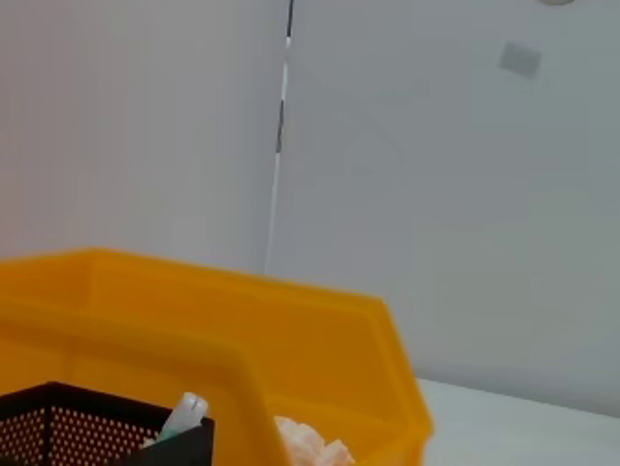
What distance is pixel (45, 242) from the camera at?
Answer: The distance between the lens and pixel (45, 242) is 0.697 m.
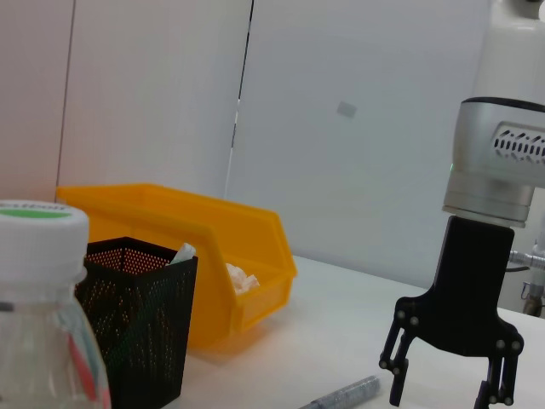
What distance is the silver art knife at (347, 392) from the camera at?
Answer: The distance between the lens and the silver art knife at (347, 392) is 0.420 m.
